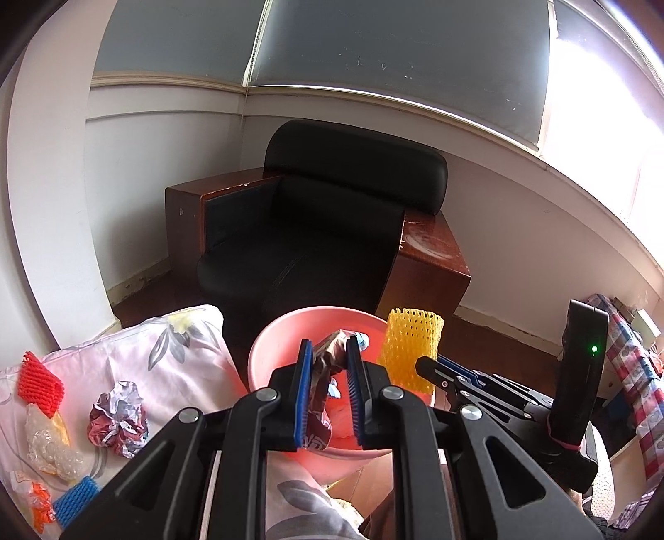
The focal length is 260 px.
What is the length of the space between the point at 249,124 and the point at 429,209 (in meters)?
1.132

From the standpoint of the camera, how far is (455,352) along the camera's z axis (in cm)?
109.2

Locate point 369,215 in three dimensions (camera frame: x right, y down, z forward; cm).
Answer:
(15.2, -25.8, 97.1)

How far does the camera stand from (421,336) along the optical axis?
0.221 metres

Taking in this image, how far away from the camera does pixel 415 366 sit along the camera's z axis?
0.210 meters

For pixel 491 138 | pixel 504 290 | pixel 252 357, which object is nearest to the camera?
pixel 252 357

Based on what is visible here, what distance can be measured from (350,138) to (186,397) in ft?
3.570

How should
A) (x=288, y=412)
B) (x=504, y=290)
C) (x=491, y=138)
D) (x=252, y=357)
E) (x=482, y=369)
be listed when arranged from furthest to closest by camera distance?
(x=504, y=290) > (x=482, y=369) > (x=491, y=138) > (x=252, y=357) > (x=288, y=412)

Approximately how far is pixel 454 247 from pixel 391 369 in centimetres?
55.6

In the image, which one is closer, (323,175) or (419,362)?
(419,362)

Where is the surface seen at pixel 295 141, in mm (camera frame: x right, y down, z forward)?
(-155, -628, 1016)

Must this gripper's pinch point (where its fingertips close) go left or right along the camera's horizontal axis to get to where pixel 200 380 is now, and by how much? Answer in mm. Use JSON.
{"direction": "left", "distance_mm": 152}

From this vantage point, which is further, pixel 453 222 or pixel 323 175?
pixel 453 222

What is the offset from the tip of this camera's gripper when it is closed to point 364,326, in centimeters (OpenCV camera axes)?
(5.3, 3.3, 25.0)

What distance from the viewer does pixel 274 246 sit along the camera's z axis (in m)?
0.843

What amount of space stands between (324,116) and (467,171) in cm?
73.6

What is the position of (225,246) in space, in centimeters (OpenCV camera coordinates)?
(-34.3, -11.5, 79.0)

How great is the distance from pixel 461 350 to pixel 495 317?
0.383m

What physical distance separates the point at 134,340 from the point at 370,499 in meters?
0.679

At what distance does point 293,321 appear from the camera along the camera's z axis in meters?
0.348

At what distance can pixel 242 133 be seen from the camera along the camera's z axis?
1.302 metres

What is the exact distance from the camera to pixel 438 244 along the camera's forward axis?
638 millimetres

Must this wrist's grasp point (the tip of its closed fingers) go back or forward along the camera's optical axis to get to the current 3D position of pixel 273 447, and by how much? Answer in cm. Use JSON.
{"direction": "back", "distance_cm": 6.7}

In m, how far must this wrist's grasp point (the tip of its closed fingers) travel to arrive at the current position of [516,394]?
0.162

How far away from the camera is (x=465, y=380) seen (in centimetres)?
16.6

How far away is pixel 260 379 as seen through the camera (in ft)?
0.879

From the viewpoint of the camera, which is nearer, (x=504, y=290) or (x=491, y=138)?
(x=491, y=138)
